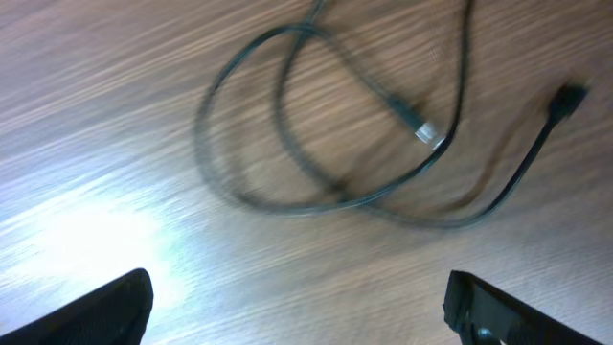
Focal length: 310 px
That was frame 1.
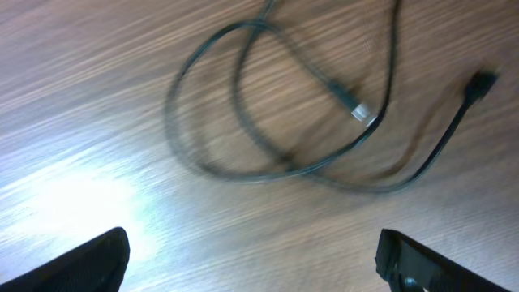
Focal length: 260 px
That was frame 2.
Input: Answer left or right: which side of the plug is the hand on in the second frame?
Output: left
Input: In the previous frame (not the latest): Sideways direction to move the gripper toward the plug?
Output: right
